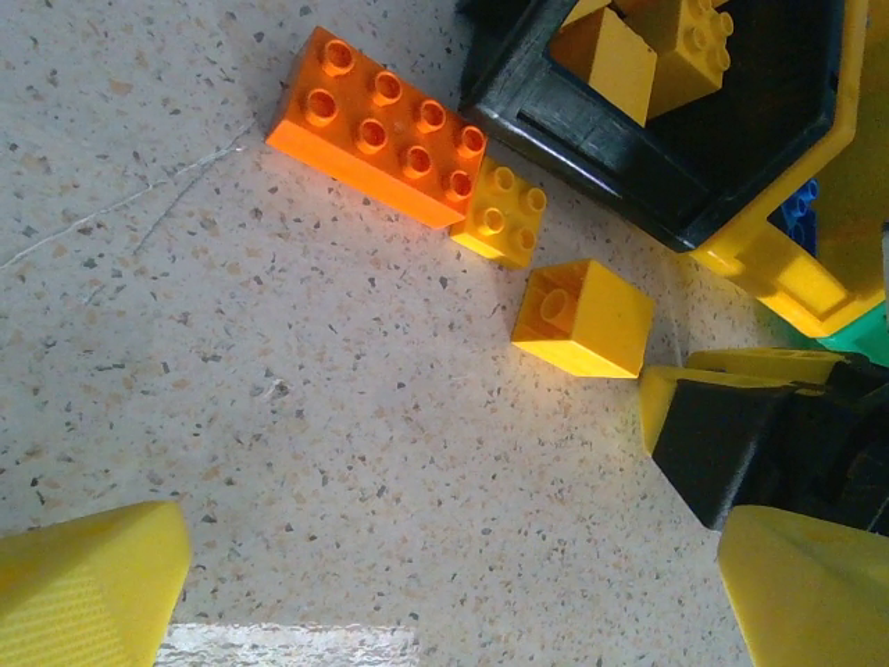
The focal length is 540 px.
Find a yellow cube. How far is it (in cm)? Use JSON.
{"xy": [585, 320], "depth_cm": 18.6}
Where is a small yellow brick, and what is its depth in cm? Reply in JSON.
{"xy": [500, 216], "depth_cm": 19.0}
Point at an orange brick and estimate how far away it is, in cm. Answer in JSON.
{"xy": [377, 128], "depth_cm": 15.7}
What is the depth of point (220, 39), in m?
0.154
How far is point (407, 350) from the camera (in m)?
0.184
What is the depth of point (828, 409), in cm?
17.1
